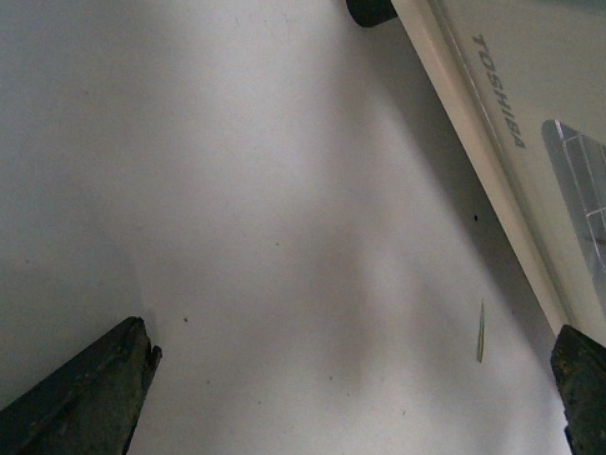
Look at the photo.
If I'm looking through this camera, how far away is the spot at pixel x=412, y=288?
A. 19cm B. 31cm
A.
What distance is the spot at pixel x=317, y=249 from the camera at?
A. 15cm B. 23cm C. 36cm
A.
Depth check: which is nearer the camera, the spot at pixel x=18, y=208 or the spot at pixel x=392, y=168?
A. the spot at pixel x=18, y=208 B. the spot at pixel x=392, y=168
A.
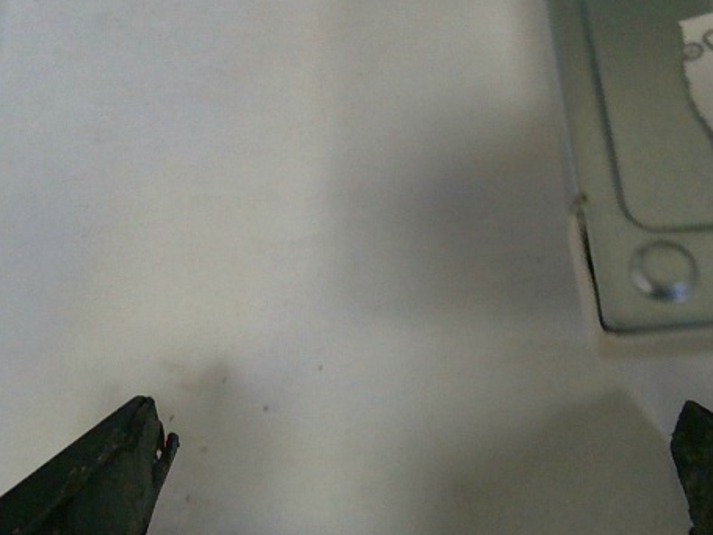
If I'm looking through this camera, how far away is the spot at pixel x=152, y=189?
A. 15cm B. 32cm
A.
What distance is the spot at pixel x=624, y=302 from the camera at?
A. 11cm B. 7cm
B.
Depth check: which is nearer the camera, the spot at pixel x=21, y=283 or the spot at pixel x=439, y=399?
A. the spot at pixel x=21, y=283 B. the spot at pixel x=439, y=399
B.
